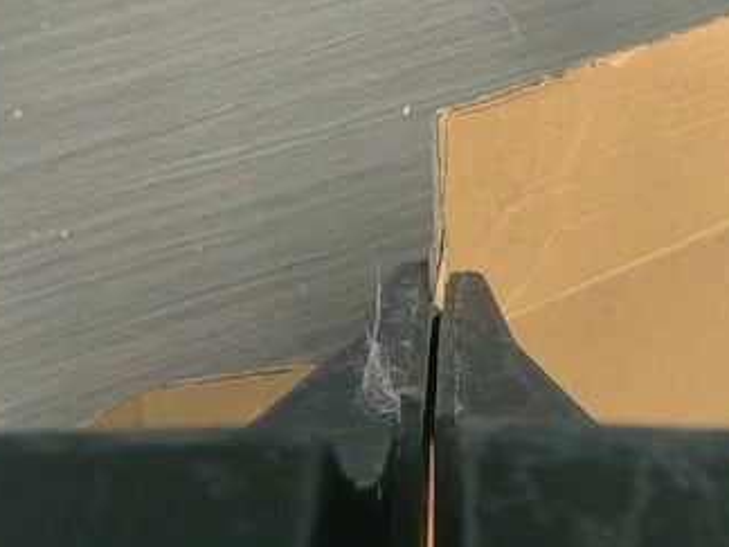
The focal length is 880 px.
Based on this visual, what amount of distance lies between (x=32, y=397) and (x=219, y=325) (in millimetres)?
89

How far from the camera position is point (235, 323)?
0.437 meters

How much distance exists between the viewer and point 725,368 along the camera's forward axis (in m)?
0.289

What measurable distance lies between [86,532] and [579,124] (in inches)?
6.49

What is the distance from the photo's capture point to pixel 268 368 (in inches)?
16.94

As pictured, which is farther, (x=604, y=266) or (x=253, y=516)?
(x=604, y=266)

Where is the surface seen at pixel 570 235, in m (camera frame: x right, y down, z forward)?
(0.048, -0.009, 0.202)

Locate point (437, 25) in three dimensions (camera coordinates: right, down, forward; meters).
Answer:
(0.041, -0.140, 0.488)

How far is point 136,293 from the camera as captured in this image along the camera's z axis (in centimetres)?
44.0

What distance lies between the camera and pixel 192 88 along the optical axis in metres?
0.471

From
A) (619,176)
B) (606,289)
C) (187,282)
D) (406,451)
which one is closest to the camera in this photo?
(406,451)

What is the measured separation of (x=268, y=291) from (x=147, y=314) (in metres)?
0.058

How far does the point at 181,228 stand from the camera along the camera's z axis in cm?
45.0

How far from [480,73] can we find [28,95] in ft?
0.790

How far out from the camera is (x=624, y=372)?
25.5 cm

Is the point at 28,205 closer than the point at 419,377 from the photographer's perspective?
No

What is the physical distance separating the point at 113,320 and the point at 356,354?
350 mm

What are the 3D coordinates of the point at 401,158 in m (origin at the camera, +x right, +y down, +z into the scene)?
(0.020, -0.061, 0.464)

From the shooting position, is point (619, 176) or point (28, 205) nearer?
point (619, 176)

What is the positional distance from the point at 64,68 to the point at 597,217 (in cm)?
35.6

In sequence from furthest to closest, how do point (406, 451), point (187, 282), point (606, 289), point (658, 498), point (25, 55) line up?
point (25, 55) > point (187, 282) > point (606, 289) > point (406, 451) > point (658, 498)

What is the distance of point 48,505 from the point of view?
0.115 ft

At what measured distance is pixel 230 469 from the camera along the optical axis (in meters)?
0.035
